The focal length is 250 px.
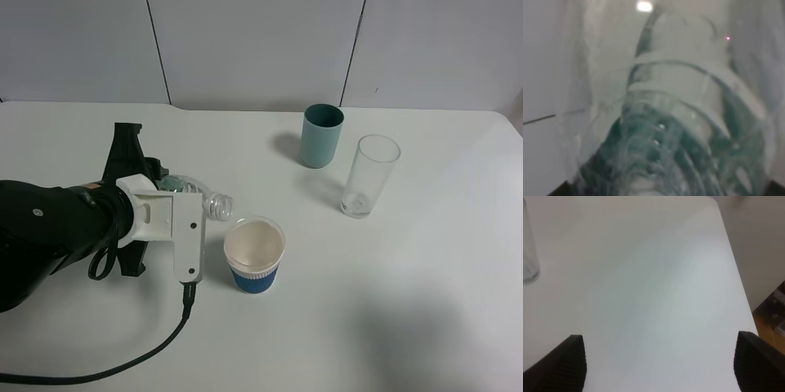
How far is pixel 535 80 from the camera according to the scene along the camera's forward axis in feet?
1.475

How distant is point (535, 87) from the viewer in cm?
45.2

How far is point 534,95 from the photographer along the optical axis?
45.4cm

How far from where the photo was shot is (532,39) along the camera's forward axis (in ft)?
1.410

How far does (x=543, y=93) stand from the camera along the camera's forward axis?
46.1 cm

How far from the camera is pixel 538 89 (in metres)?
0.455

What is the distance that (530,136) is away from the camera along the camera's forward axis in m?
0.459

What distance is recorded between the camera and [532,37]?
43.0 cm

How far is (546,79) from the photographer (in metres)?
0.457
